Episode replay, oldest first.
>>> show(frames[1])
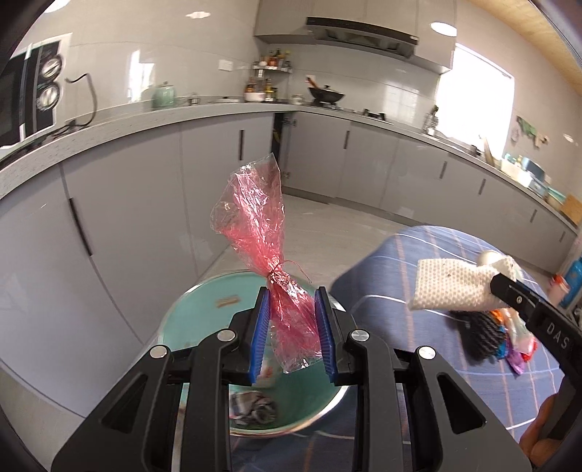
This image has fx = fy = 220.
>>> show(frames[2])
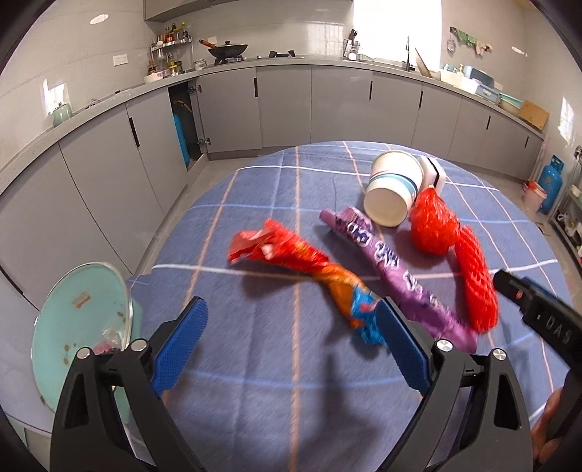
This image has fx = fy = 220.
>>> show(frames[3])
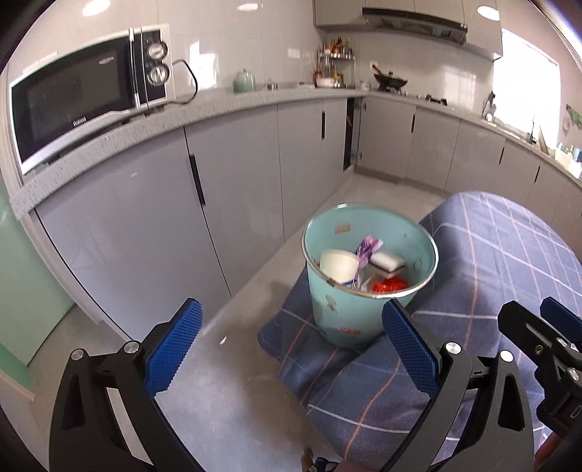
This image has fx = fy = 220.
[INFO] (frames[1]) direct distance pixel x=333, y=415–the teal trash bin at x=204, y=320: 0.22 meters
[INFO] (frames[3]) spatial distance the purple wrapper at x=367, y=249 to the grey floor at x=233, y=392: 0.66 meters
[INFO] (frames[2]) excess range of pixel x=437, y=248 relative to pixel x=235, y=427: 0.09 meters
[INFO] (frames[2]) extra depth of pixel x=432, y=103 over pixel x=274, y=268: 1.08 meters
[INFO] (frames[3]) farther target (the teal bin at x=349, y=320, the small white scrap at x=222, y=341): the small white scrap
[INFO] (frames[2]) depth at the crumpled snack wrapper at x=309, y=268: 0.18 meters
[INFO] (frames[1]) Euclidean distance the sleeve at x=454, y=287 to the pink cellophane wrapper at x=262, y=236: 0.16 meters
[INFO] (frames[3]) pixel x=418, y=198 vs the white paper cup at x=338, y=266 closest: the white paper cup at x=338, y=266
